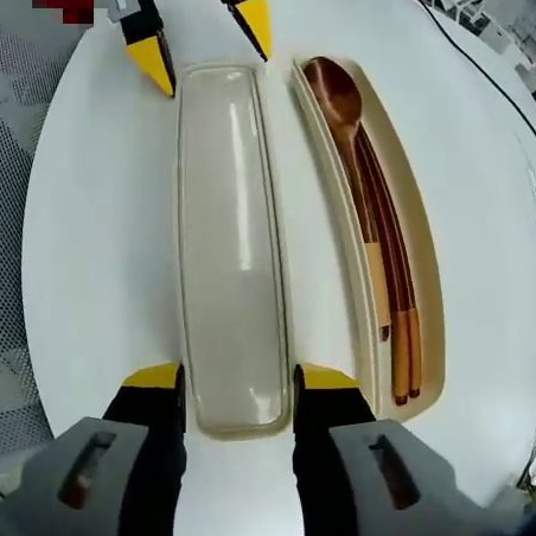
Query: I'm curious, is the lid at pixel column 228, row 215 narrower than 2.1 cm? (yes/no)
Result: no
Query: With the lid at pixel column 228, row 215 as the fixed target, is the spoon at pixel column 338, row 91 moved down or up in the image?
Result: down
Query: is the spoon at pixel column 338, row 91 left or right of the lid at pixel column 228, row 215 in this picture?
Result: right
